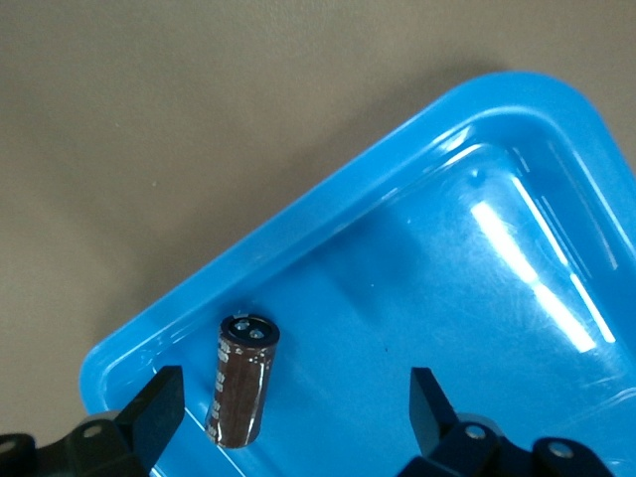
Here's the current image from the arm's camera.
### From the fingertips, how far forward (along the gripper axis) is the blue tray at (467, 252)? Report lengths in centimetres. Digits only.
1.5

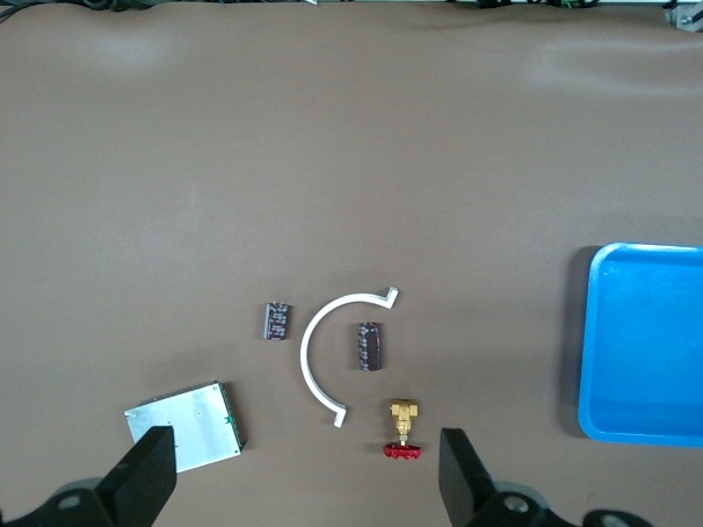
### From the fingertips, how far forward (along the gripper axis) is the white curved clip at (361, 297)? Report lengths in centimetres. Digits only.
43.0

